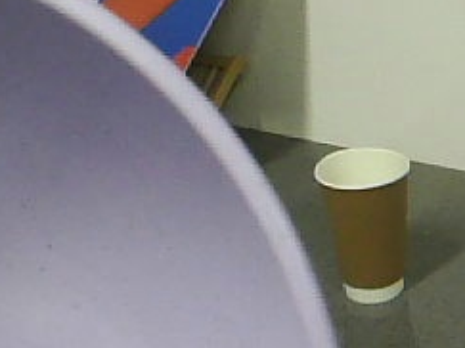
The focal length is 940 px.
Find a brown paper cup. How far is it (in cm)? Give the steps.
Pixel: (366, 182)
Opposite edges: (361, 148), (361, 303)
Size in the image = 303 - 148 = 155 px
Actual size: about 14.7 cm
Depth = focal length * actual size / size in the image = 940 * 14.7 / 155 = 89.1 cm
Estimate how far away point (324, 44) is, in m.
1.20
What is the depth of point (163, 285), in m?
0.16
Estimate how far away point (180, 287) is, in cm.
15.5
